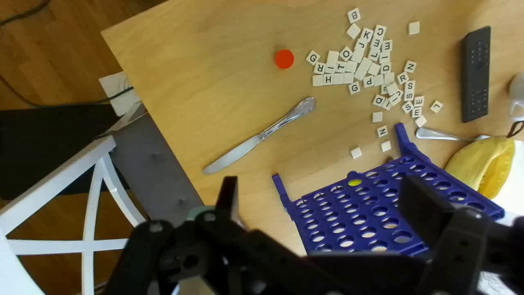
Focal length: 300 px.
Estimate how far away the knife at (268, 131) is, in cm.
55.9
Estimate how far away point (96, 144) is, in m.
0.757
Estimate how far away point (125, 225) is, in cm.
160.5
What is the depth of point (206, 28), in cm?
48.7
